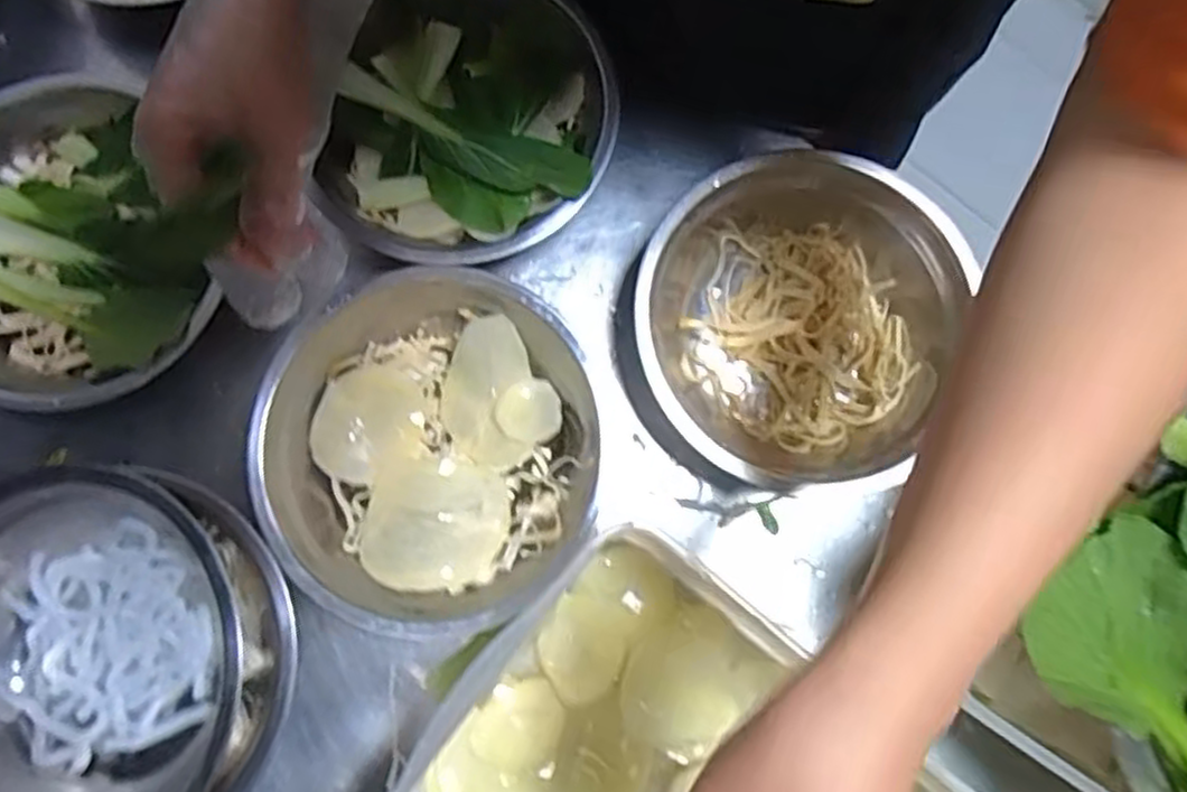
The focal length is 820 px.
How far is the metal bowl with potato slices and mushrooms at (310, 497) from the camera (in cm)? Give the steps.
Edge pixels: (426, 266), (426, 640)
Actual size ≈ 21.5 cm
Size in pixels = 640 - 266 = 374 px
Depth = focal length * actual size / size in pixels = 820 * 21.5 / 374 = 47.1 cm
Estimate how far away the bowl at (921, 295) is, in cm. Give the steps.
Edge pixels: (634, 287), (979, 287)
Actual size ≈ 20.9 cm
Size in pixels = 979 - 634 = 345 px
Depth = focal length * actual size / size in pixels = 820 * 20.9 / 345 = 49.7 cm
